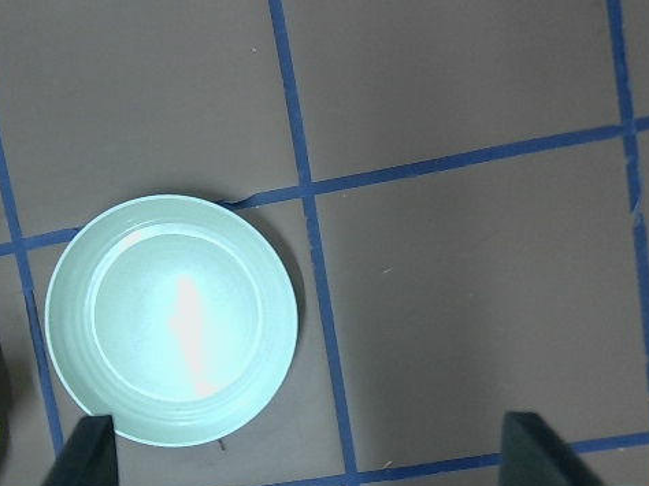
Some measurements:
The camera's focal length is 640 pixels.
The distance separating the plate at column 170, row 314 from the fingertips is 37 centimeters.
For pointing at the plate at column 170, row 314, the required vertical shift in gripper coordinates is down.
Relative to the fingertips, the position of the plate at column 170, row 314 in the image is higher.
